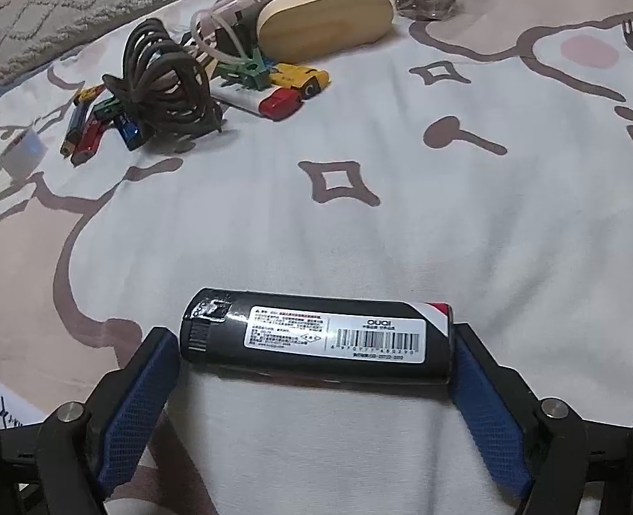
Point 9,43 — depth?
About 46.5 centimetres.
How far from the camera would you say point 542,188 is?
About 12.3 centimetres.
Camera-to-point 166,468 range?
About 9.4 centimetres.
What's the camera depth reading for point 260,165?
About 16.4 centimetres.
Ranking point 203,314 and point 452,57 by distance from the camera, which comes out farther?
Point 452,57.
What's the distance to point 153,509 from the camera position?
About 8.6 centimetres.
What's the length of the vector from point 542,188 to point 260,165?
About 11.7 centimetres.
